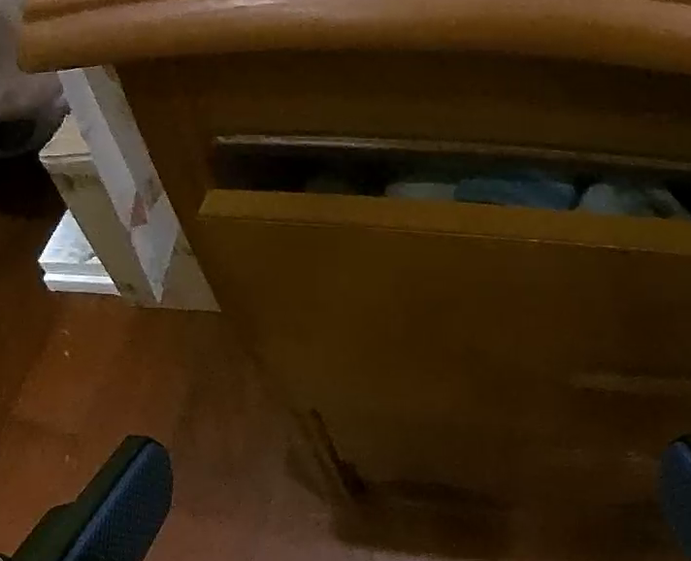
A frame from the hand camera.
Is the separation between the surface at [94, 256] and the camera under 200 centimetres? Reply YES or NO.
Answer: YES.
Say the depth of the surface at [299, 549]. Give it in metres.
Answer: Roughly 0.511 metres.
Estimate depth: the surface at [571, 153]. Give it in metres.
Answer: Roughly 0.199 metres.
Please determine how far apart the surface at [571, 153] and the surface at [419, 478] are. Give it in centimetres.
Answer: Roughly 34.7 centimetres.
